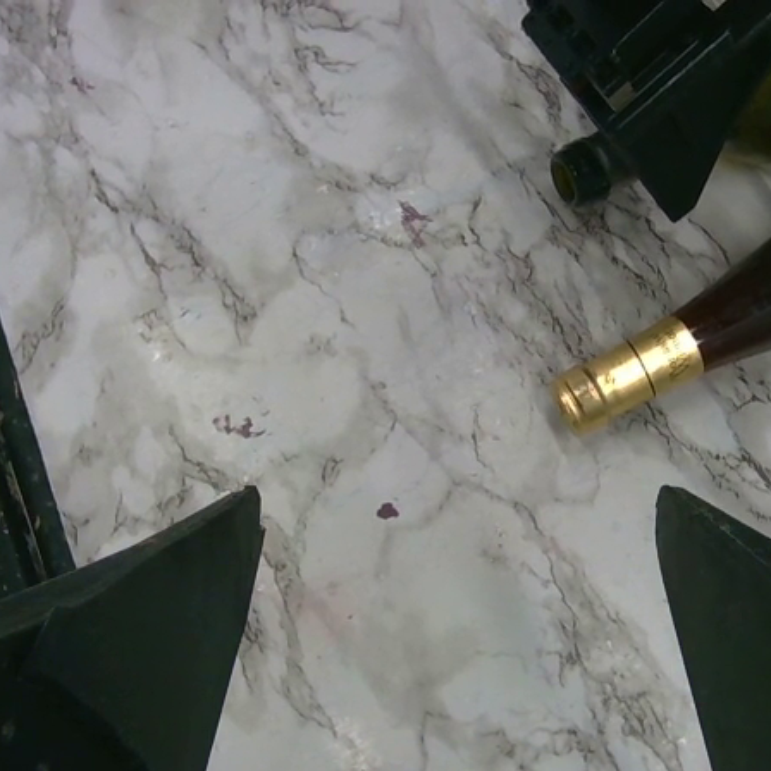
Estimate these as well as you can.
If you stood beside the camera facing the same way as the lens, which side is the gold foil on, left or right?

right

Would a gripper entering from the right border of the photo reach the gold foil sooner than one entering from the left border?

yes

